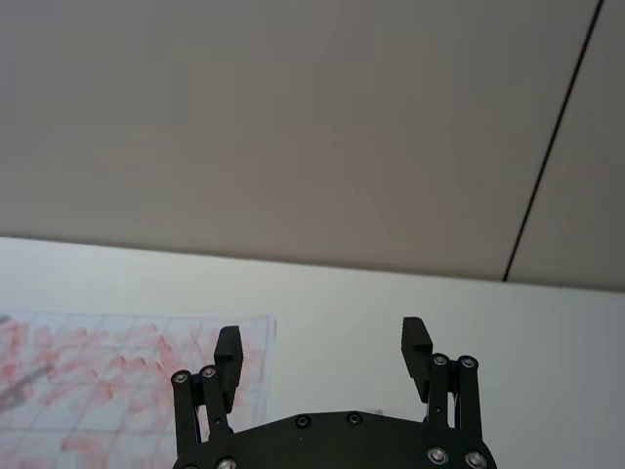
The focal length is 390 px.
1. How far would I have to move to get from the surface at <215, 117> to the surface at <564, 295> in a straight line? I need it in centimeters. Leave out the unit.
43.5
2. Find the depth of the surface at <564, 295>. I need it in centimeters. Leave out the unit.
43.5
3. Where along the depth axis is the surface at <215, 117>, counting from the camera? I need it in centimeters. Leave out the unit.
39.5
